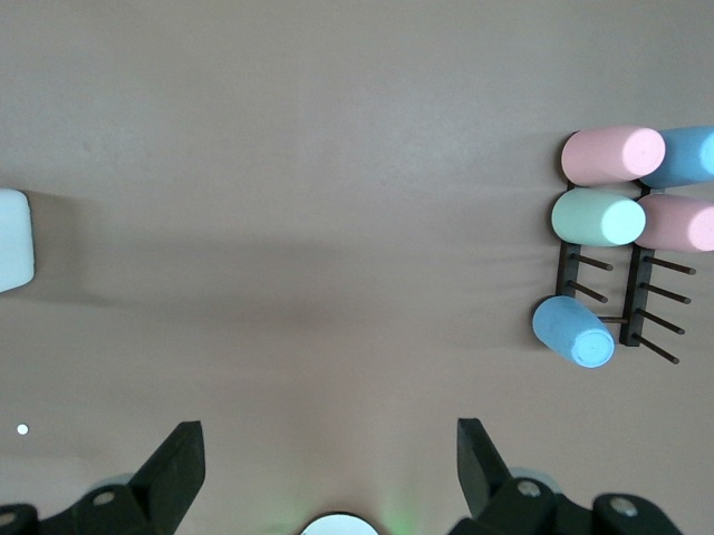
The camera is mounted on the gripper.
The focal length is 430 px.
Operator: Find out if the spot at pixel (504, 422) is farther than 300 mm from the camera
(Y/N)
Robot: Y
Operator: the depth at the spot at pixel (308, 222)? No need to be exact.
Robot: The range from the camera to the spot at pixel (308, 222) is 633 mm.
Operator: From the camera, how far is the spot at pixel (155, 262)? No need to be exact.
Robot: The distance from the camera to the spot at pixel (155, 262) comes out to 650 mm.
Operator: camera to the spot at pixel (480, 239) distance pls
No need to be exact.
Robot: The spot at pixel (480, 239) is at a depth of 633 mm.
